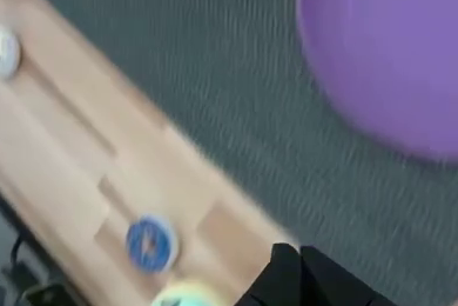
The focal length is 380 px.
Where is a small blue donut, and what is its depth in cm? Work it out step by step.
Pixel: (149, 239)
Opposite edges: (150, 217), (150, 272)
Size in the image = 272 - 217 = 55 px
Physical size: about 4.6 cm
Distance from the camera = focal length * physical size / size in the image = 380 * 4.6 / 55 = 31.8 cm
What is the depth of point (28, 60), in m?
0.36
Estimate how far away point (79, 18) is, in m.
0.33
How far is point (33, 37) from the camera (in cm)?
35.1
